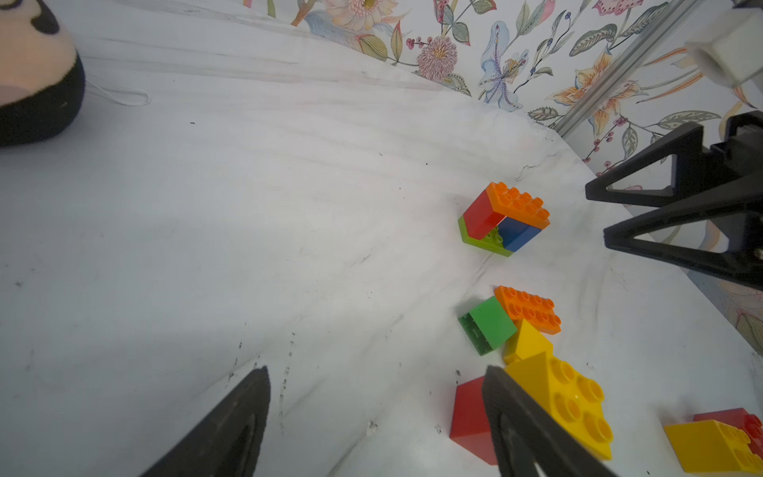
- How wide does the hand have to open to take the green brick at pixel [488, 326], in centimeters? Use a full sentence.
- The physical width of the green brick at pixel [488, 326] comes out to 3.8 cm.
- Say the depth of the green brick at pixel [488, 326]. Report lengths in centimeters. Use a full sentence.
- The green brick at pixel [488, 326] appears at a camera distance of 21.0 cm.
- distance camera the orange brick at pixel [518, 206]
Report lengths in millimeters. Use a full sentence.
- The z-distance from the camera to the orange brick at pixel [518, 206] is 249 mm.
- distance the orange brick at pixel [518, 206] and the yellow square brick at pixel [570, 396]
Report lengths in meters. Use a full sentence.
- The vector from the orange brick at pixel [518, 206] to the yellow square brick at pixel [570, 396] has a length of 0.168 m.
